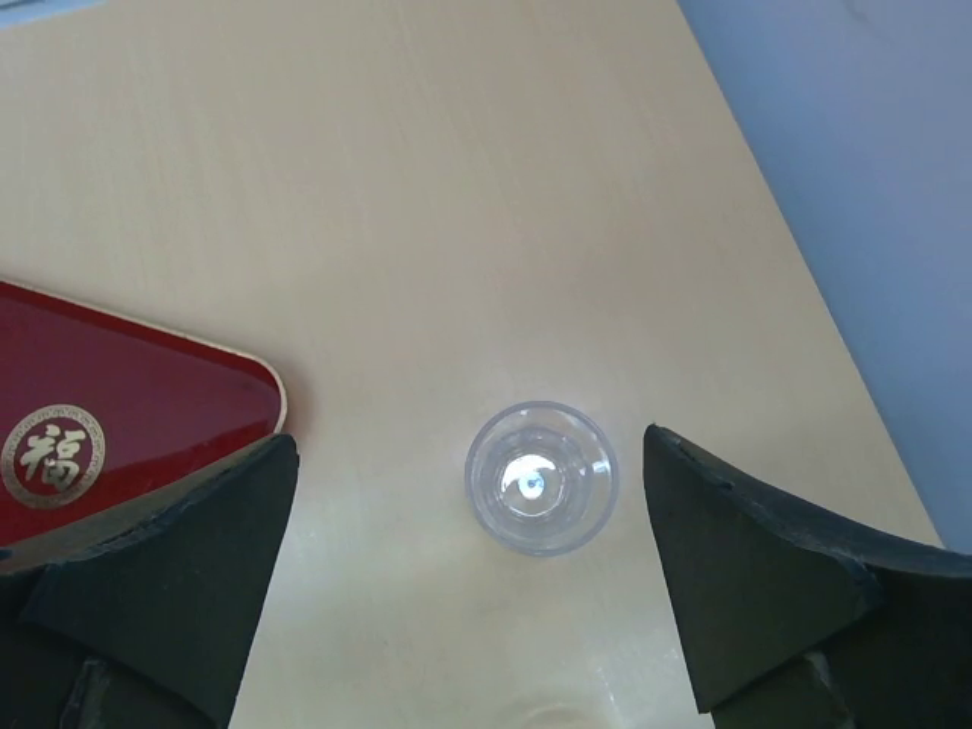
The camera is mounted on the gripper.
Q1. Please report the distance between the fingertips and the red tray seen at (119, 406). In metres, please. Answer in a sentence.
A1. Measured at the fingertips, my distance to the red tray is 0.265 metres.

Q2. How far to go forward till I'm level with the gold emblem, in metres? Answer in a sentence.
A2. Ignoring sideways offset, the gold emblem is ahead of the fingertips along the gripper's pointing direction by 0.089 metres.

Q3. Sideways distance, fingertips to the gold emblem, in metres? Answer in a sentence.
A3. Relative to the jaws, the side-to-side position of the gold emblem is 0.229 metres left.

